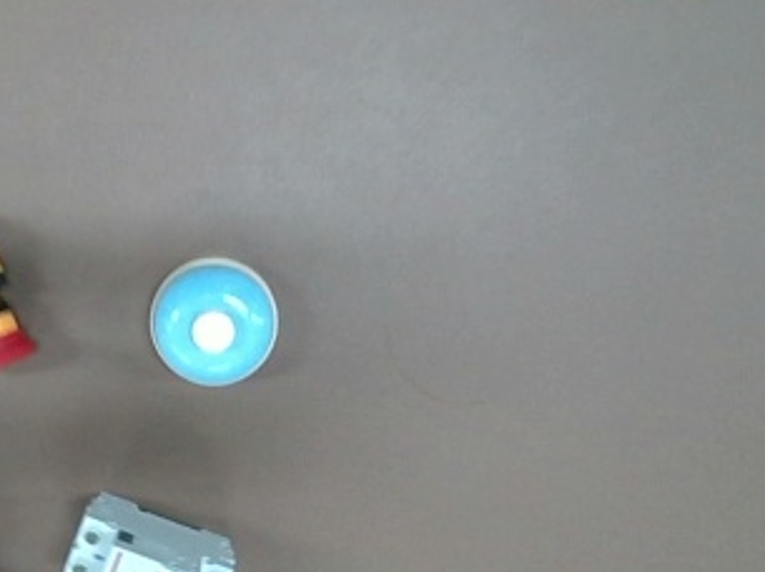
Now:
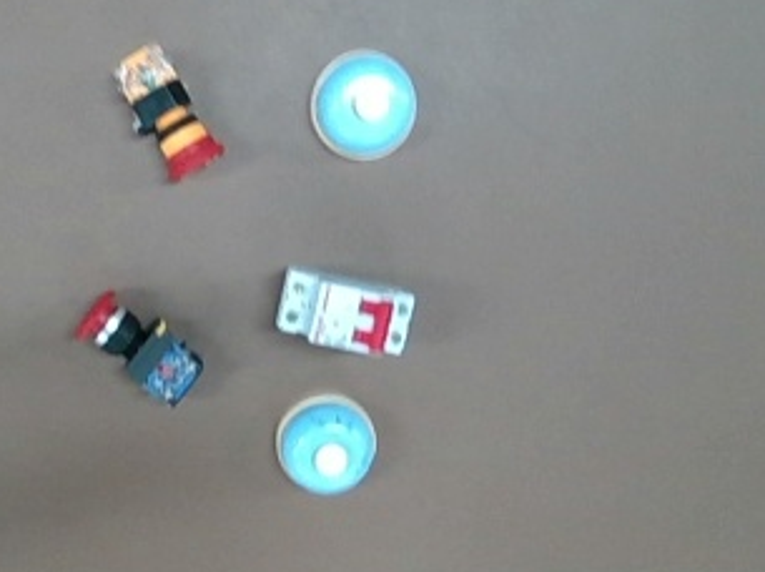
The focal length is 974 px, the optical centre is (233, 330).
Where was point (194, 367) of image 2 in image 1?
out of view
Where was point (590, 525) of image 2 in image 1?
out of view
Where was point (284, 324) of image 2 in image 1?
out of view
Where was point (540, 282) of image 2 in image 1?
[399, 557]
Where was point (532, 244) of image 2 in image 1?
[397, 512]
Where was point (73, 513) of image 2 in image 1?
out of view
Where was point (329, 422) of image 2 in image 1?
out of view
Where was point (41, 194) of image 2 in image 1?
out of view
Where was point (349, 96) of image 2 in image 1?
[189, 317]
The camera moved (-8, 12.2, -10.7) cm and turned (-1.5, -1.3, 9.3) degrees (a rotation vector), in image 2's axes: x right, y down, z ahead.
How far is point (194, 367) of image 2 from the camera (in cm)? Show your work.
In image 1: out of view, so can't triangulate
Depth ≈ 60.8 cm
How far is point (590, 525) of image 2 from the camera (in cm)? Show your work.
In image 1: out of view, so can't triangulate
Depth ≈ 65.4 cm
